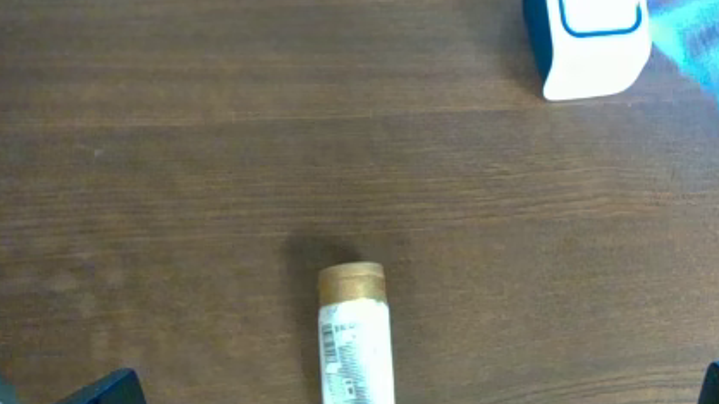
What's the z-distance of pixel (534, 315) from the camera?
42.4 centimetres

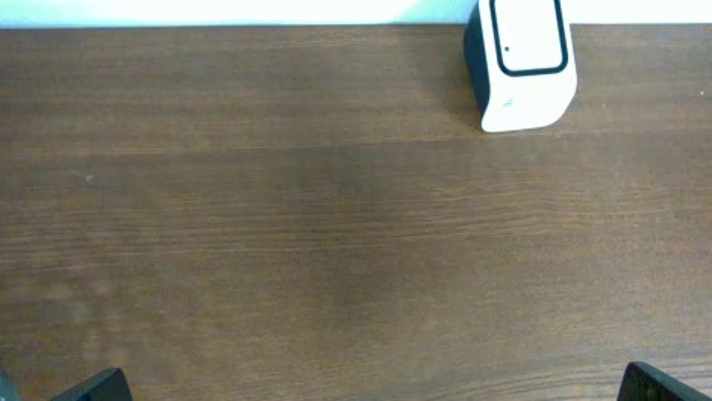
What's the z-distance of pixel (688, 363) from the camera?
42.9 centimetres

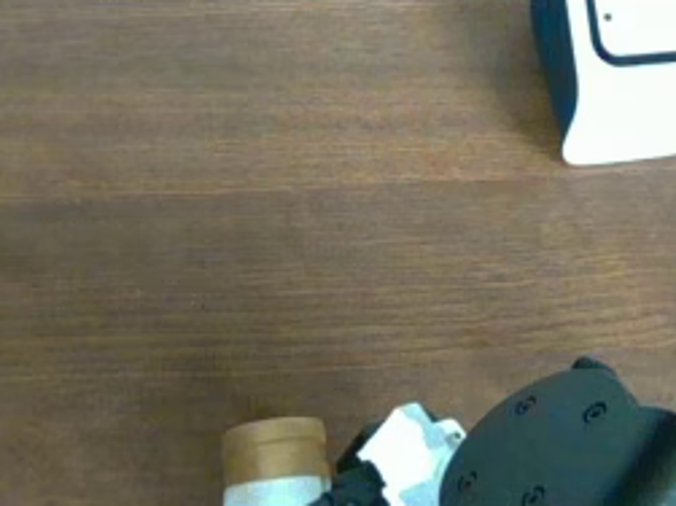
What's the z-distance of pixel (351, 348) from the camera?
45.0 centimetres

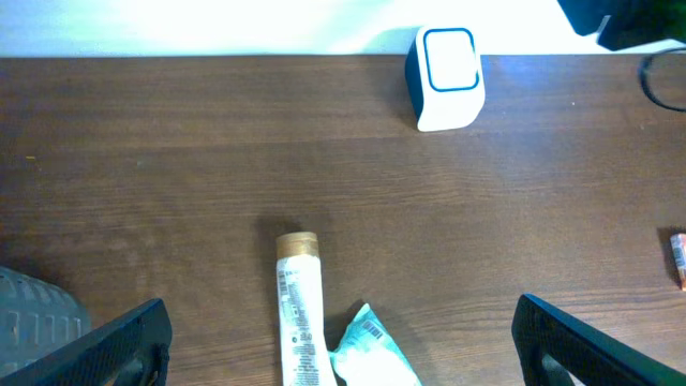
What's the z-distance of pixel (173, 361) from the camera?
36.7 centimetres

